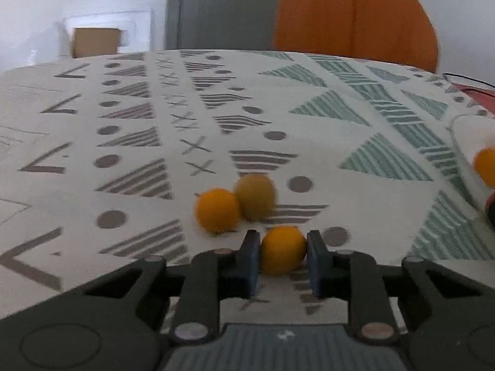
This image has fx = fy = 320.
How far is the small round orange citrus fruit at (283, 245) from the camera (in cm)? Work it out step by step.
Real size ≈ 2.4 cm
Edges: (283, 225), (283, 275)
Apparent size = 275 - 225 = 50 px
Distance from the camera = focal length × real size / apparent size = 320 × 2.4 / 50 = 15.4 cm
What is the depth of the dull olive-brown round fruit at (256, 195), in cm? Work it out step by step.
Real size ≈ 2.9 cm
Edges: (248, 173), (265, 219)
Apparent size = √((265 - 248)² + (219 - 173)²) = 49 px
Distance from the camera = focal length × real size / apparent size = 320 × 2.9 / 49 = 18.9 cm
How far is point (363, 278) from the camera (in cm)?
8.5
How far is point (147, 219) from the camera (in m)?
0.17
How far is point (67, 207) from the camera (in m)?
0.16
